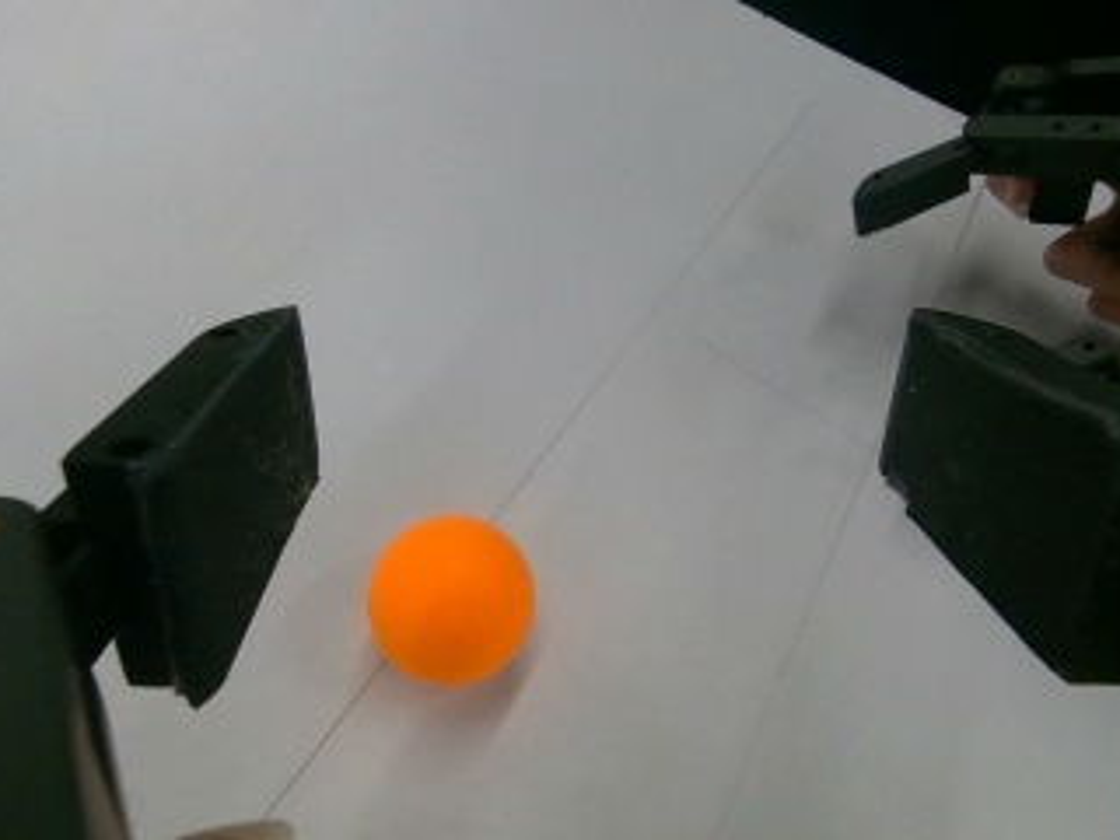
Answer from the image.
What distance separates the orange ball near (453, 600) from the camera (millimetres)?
167 millimetres.

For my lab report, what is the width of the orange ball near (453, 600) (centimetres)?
3.9 centimetres.

